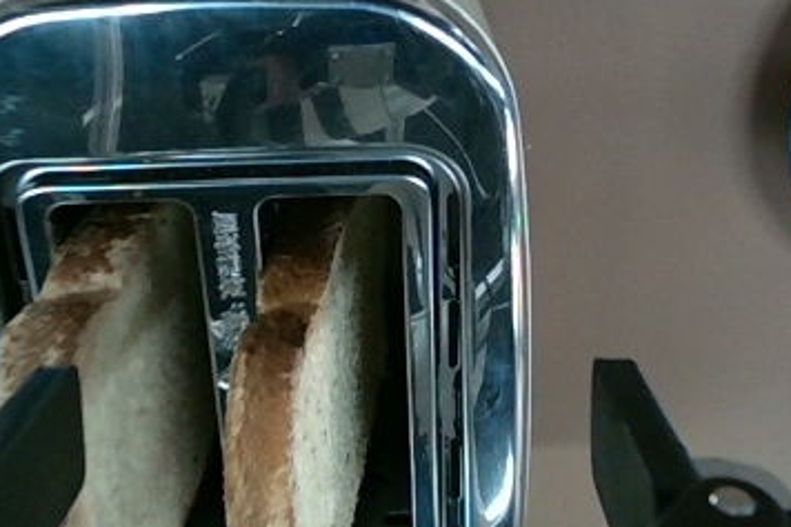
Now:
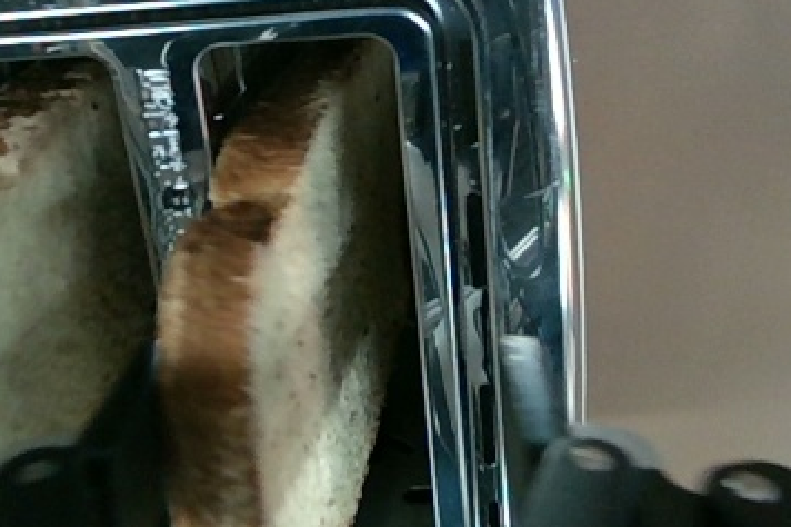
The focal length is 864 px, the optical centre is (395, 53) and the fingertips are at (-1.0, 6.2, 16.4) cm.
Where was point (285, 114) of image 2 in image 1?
[312, 239]
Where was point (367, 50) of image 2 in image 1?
[378, 198]
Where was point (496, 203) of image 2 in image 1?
[471, 310]
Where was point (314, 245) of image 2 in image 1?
[332, 339]
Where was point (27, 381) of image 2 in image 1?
[121, 439]
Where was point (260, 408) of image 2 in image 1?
[295, 464]
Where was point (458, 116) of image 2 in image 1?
[445, 247]
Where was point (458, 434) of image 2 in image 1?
[434, 475]
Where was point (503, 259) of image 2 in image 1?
[474, 349]
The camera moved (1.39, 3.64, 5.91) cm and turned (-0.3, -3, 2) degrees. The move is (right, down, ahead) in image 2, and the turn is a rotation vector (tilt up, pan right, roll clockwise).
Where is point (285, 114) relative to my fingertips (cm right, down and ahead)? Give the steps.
Match in image 1: (312, 239)
Lens distortion: small
With the camera's turn undone = (312, 239) rotated by (0.3, 3, -2) degrees = (364, 236)
Parallax in y = 236 - 114 = 122 px
Pixels from centre = 236 - 53 = 183 px
Depth = (focal length * move down - pixels from centre * move ahead) / parallax = (864 * 3.64 - 183 * 5.91) / 122 = (3144.96 - 1081.53) / 122 = 2063.43 / 122 = 16.9 cm
Right of the camera = (x - centre x) * depth / focal length = (285 - 395) * 16.9 / 864 = -2.2 cm
Down from the camera = (y - centre y) * depth / focal length = (114 - 53) * 16.9 / 864 = 1.2 cm
Offset = (right, down, depth) - fingertips = (-2.2, 1.2, 16.9) - (-1.0, 6.2, 16.4) = (-1.2, -5.0, 0.5) cm
If I closed now, would that point be between the fingertips? no
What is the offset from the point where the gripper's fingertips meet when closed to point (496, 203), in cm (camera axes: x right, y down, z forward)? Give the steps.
Match in image 1: (471, 310)
Lens distortion: small
With the camera's turn undone = (471, 310) rotated by (0.3, 3, -2) degrees = (526, 303)
Parallax in y = 303 - 203 = 100 px
Pixels from centre = 303 - 53 = 250 px
Depth = (focal length * move down - pixels from centre * move ahead) / parallax = (864 * 3.64 - 250 * 5.91) / 100 = (3144.96 - 1477.5) / 100 = 1667.46 / 100 = 16.7 cm
Right of the camera = (x - centre x) * depth / focal length = (496 - 395) * 16.7 / 864 = 2.0 cm
Down from the camera = (y - centre y) * depth / focal length = (203 - 53) * 16.7 / 864 = 2.9 cm
Offset = (right, down, depth) - fingertips = (2.0, 2.9, 16.7) - (-1.0, 6.2, 16.4) = (3.0, -3.3, 0.3) cm
If I closed now, would that point be between the fingertips? no
